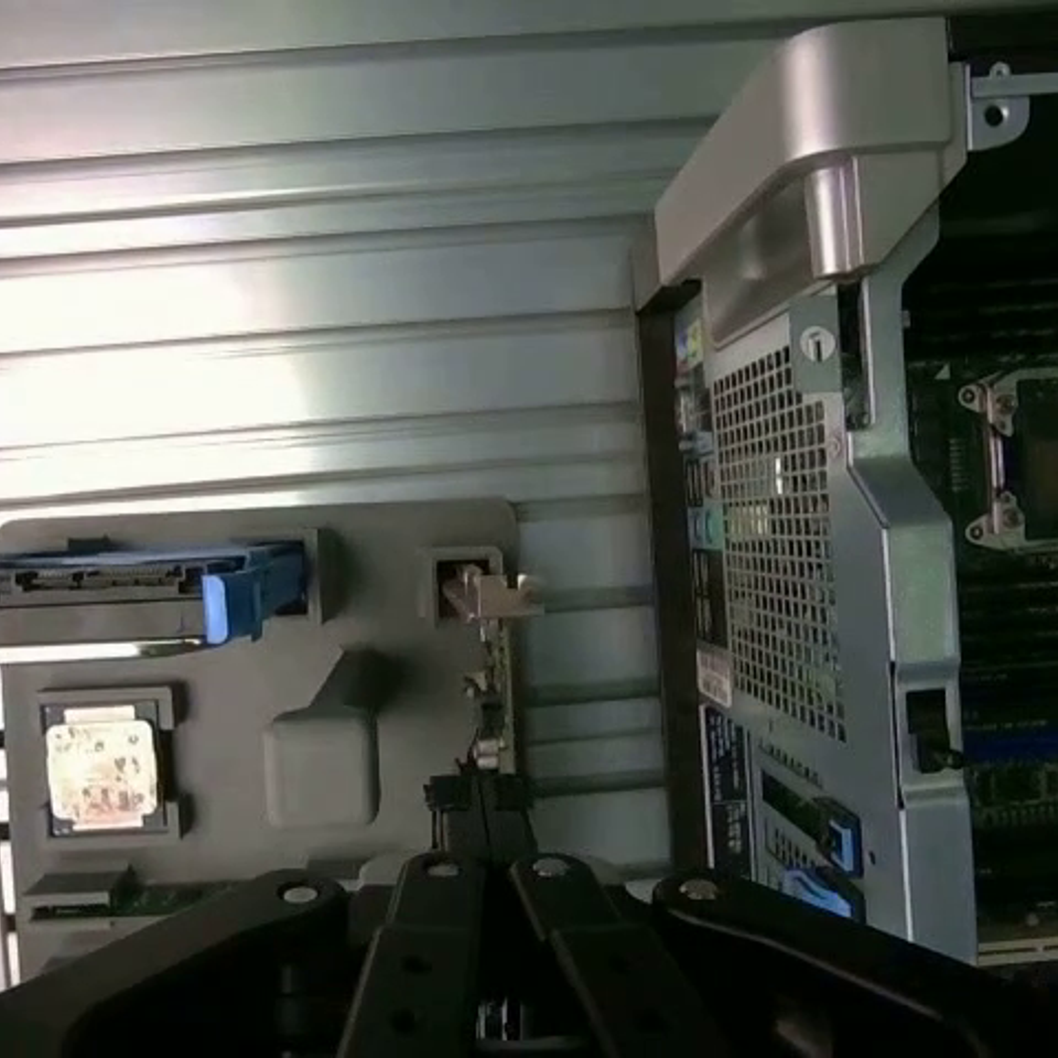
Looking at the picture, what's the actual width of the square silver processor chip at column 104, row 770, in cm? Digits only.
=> 4.4
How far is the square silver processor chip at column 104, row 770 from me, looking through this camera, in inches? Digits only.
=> 13.7
